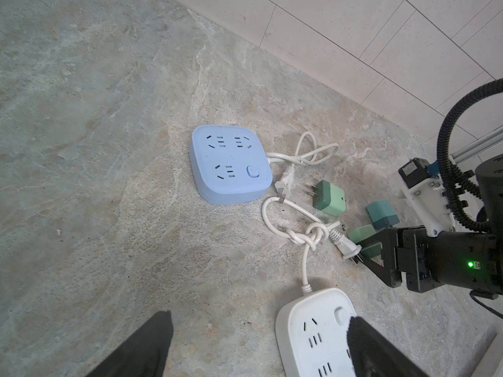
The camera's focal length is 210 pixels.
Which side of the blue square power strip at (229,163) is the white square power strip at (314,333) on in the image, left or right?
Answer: right
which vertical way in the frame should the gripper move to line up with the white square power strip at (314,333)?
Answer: down
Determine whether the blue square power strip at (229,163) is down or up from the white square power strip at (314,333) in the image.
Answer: up
